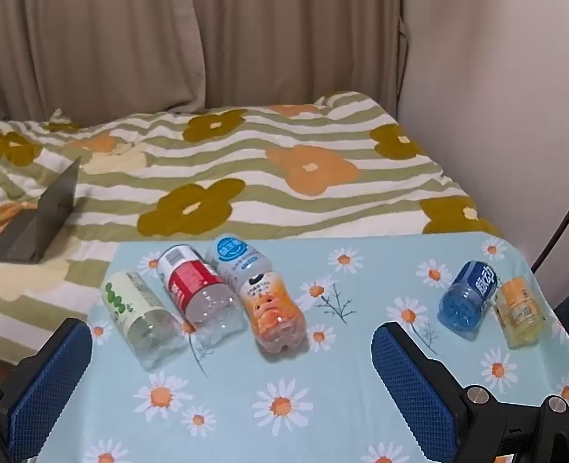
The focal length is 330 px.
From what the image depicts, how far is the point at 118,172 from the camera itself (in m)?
1.009

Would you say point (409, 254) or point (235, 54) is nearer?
point (409, 254)

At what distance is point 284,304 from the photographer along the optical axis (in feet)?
1.202

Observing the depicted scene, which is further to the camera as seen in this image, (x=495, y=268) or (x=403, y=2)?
(x=403, y=2)

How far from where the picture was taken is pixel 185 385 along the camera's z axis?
0.338 m

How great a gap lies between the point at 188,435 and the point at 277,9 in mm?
1577

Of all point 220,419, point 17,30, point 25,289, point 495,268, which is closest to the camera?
point 220,419

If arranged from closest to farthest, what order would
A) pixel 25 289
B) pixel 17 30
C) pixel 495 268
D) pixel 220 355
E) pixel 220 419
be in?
pixel 220 419
pixel 220 355
pixel 495 268
pixel 25 289
pixel 17 30

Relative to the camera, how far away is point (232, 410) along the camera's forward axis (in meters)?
0.319

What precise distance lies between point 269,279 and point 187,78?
126.6 cm

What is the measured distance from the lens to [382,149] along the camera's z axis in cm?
114.7

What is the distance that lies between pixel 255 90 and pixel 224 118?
13.26 inches

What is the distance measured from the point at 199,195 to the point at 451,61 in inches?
42.09

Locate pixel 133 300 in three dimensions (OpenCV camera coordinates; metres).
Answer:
(-0.172, 0.081, 0.351)

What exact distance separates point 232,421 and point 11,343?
72.8cm

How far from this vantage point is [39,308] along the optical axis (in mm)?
634

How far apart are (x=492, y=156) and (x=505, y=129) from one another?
0.113m

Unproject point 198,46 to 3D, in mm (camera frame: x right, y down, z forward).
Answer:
(-339, -784, 1225)

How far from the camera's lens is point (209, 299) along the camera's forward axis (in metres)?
0.372

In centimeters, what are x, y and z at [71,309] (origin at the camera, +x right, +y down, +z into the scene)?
(-48.7, 18.5, 64.6)

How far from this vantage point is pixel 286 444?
0.292 m

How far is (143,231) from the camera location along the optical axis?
813mm
